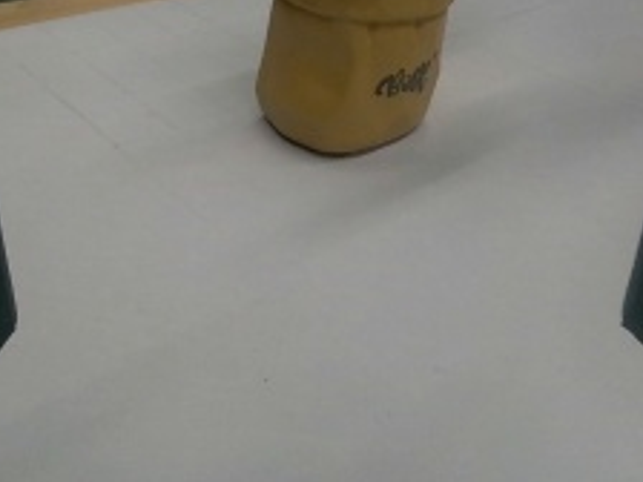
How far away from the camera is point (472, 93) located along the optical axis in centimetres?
34.3

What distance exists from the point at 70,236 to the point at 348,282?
0.100 meters

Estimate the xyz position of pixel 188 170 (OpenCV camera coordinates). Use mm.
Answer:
(-56, -29, 257)

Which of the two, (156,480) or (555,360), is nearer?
(156,480)

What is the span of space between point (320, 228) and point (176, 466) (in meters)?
0.108

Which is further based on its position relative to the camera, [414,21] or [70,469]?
[414,21]

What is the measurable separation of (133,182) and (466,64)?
0.219 metres

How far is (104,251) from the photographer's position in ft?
0.702

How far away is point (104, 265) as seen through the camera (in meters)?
0.208

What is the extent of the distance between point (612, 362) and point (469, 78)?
0.206 metres

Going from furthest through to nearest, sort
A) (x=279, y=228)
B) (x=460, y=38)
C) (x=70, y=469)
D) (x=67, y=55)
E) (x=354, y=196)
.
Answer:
(x=460, y=38) → (x=67, y=55) → (x=354, y=196) → (x=279, y=228) → (x=70, y=469)

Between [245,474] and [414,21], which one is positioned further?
[414,21]

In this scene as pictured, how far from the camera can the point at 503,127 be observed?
31.4 cm

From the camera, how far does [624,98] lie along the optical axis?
357 millimetres

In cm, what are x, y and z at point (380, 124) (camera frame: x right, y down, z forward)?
(2.5, -5.0, 27.3)

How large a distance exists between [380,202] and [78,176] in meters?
0.122

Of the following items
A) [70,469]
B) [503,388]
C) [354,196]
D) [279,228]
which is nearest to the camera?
[70,469]

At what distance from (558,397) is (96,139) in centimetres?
21.0

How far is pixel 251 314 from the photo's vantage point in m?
0.198

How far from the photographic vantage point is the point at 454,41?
1.317 feet

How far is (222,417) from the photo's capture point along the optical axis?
6.57 inches

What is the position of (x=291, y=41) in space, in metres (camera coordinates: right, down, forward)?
(-0.013, -0.082, 0.255)

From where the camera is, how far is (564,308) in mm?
216
